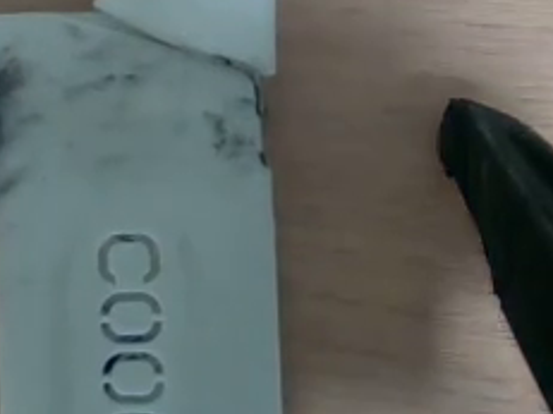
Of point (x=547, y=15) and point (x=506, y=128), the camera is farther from point (x=547, y=15).
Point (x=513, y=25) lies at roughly 0.17 meters from the camera.
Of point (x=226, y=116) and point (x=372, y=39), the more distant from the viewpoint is point (x=372, y=39).
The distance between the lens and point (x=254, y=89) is 0.14 meters.
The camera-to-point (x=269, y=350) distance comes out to 0.14 meters.
